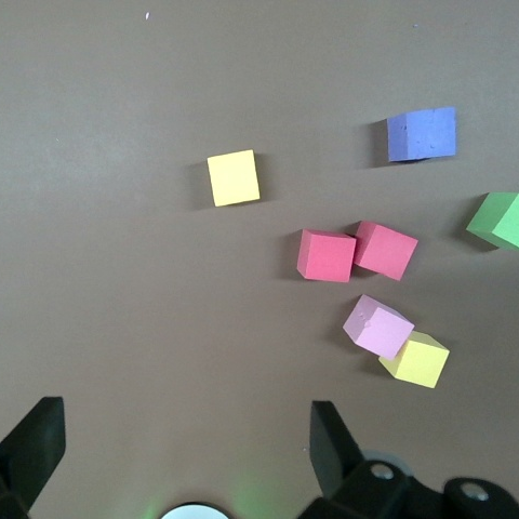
Input: fingertips to the red-pink block at <327, 253> under 64 centimeters? (Y/N)
Output: Y
Input: How far is the yellow block at <234, 170> laterally from where the fingertips are in centimeters?
Output: right 3.5
Input: From the wrist camera's point of view, how high or low is the yellow block at <234, 170> relative to the gripper's aim in centimeters?
Output: up 14.9
Input: In the direction the fingers point, how far is the yellow block at <234, 170> ahead of the jaws in centimeters? Digits only.
Output: 38.8
